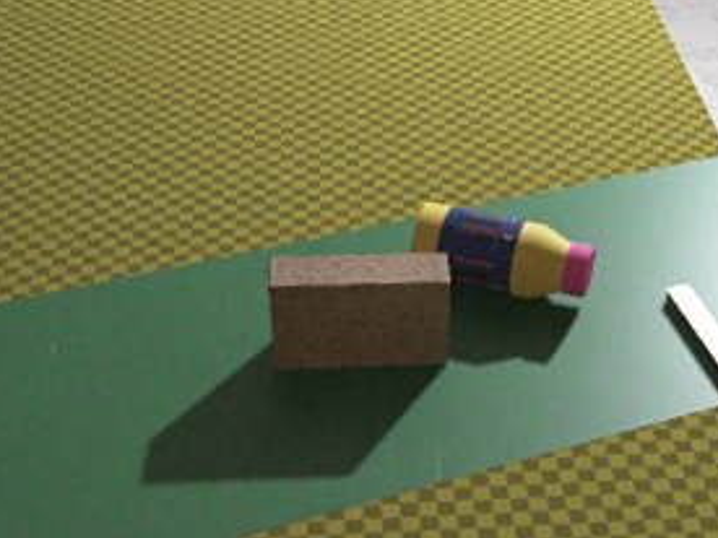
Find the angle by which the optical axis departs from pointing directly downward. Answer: 54 deg
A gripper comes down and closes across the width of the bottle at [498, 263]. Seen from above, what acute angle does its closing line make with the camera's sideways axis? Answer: 69 deg
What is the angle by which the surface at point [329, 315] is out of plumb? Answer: 0 deg
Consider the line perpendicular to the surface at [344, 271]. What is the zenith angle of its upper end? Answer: 1 deg
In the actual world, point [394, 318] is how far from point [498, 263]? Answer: 8 cm
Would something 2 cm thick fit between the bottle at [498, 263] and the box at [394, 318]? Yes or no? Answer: yes
